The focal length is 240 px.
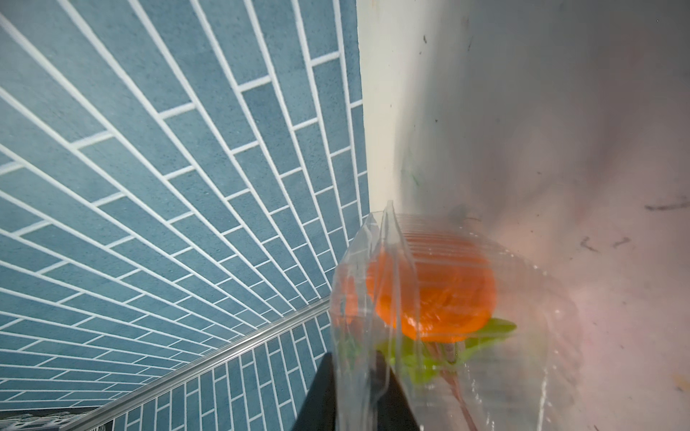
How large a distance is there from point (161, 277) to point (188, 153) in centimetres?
23.9

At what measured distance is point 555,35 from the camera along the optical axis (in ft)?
0.295

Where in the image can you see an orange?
(429, 299)

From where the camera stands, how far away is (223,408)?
65.7 cm

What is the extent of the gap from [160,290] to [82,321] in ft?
0.385

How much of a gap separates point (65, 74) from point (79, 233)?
18.5 cm

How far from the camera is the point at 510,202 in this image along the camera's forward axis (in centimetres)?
13.8

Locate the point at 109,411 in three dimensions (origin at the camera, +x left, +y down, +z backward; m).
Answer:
(0.652, 0.477, -0.660)

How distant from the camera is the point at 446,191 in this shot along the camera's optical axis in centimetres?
19.5

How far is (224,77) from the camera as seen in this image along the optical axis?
24.2cm

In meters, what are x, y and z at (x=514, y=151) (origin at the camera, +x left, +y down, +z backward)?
(-0.085, -0.034, -0.124)

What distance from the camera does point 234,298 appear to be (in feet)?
1.800

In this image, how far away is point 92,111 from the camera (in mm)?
219

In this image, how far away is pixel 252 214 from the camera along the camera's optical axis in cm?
39.1

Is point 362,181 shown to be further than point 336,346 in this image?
Yes

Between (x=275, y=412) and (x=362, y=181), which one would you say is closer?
(x=362, y=181)

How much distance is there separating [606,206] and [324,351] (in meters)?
0.729

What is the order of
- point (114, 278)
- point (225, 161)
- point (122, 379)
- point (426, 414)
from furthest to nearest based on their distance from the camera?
point (122, 379) > point (114, 278) > point (225, 161) > point (426, 414)
